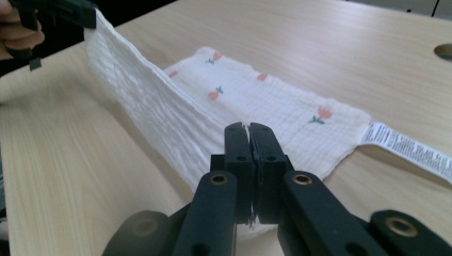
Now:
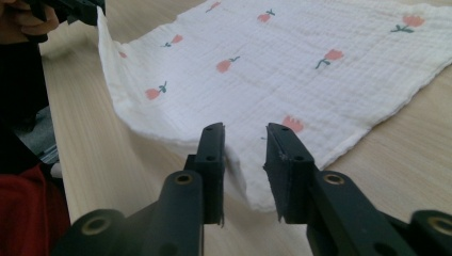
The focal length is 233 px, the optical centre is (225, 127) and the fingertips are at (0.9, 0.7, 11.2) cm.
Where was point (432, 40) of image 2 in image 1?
[336, 133]
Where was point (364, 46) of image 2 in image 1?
[289, 134]
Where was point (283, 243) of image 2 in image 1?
out of view
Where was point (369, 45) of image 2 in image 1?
[292, 133]
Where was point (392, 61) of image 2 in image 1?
[308, 151]
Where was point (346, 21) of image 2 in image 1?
[278, 107]
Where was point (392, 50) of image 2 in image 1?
[308, 140]
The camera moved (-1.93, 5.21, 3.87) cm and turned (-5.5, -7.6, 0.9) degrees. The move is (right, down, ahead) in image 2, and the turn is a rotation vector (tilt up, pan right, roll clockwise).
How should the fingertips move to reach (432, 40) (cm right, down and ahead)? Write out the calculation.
In image 1: (336, 133)
Lens distortion: small
Corrected for the turn = (336, 133) rotated by (5.5, 7.6, -0.9) degrees = (377, 108)
Shift in y = 108 - 40 = 68 px
Pixels from centre = 108 - 127 = -19 px
Depth = (focal length × move down - pixels from centre × move ahead) / shift = (233 × 5.21 - (-19) × 3.87) / 68 = (1213.93 - (-73.53)) / 68 = 1287.46 / 68 = 18.9 cm
Right of the camera ≈ 17.0 cm
Down from the camera ≈ -7.1 cm
Offset = (right, down, depth) - fingertips = (17.0, -7.1, 18.9) - (0.9, 0.7, 11.2) = (16.1, -7.8, 7.7) cm
Would closing now pinch that exact spot? no
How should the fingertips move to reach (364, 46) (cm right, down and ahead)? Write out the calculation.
In image 1: (289, 134)
Lens distortion: small
Corrected for the turn = (289, 134) rotated by (5.5, 7.6, -0.9) degrees = (324, 110)
Shift in y = 110 - 46 = 64 px
Pixels from centre = 110 - 127 = -17 px
Depth = (focal length × move down - pixels from centre × move ahead) / shift = (233 × 5.21 - (-17) × 3.87) / 64 = (1213.93 - (-65.79)) / 64 = 1279.72 / 64 = 20.0 cm
Right of the camera ≈ 12.0 cm
Down from the camera ≈ -7.1 cm
Offset = (right, down, depth) - fingertips = (12.0, -7.1, 20.0) - (0.9, 0.7, 11.2) = (11.1, -7.8, 8.8) cm
Would closing now pinch that exact spot? no
